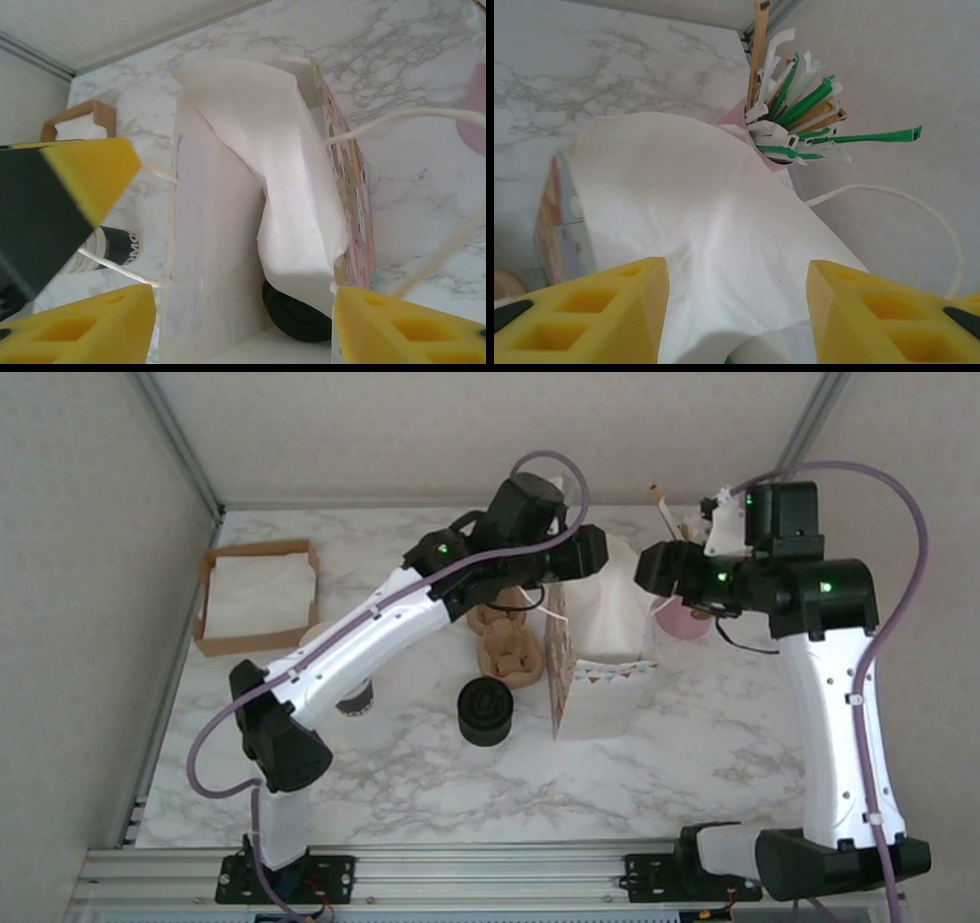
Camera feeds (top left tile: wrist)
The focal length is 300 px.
Query: Between the round black lid at (299,317) and the point at (385,70), which is nearer the lens?
Result: The round black lid at (299,317).
Query: Next: depth of the point at (477,265) minus depth of the white tissue sheet at (281,175).
Result: 0.113 metres.
Query: Which lies at the greater depth: the point at (346,66) or the point at (195,137)?
Result: The point at (346,66).
